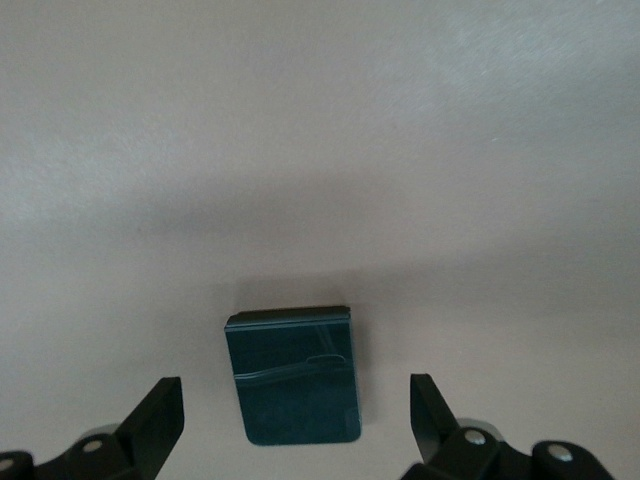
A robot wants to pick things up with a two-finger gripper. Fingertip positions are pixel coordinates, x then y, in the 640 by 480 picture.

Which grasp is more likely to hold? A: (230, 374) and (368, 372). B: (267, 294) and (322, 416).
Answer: A

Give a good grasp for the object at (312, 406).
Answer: [[228, 378], [372, 369]]

